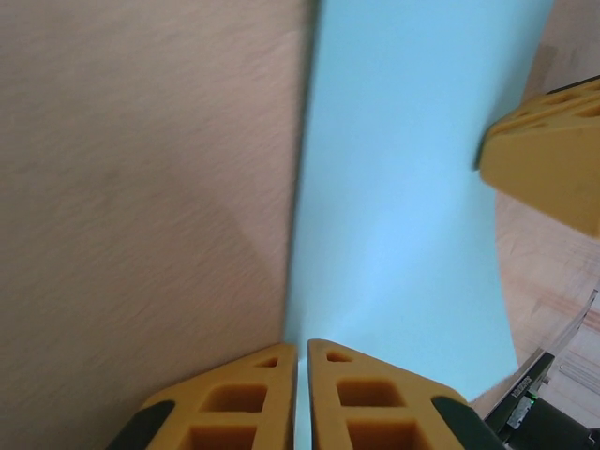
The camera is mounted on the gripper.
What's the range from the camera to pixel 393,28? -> 0.073m.
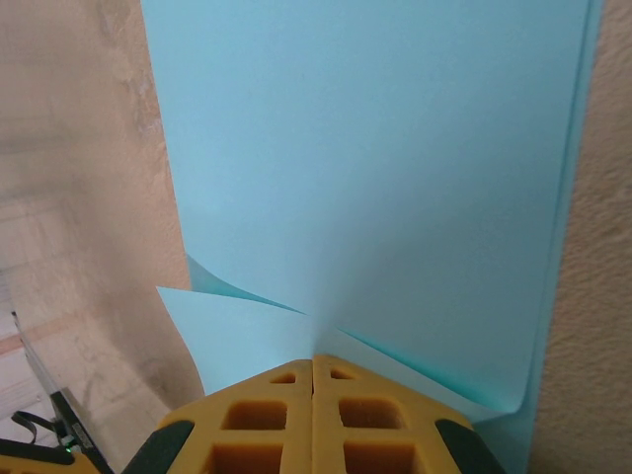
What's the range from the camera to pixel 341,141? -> 0.071m.
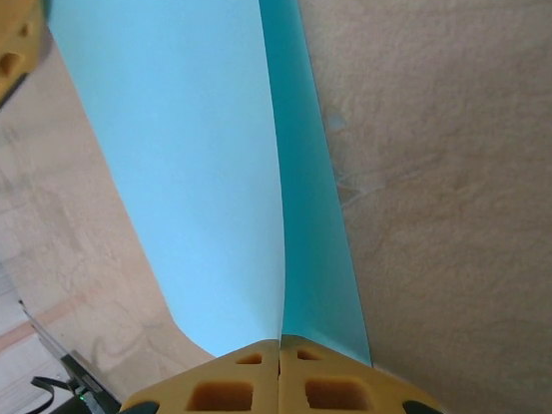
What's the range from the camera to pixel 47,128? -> 0.182m.
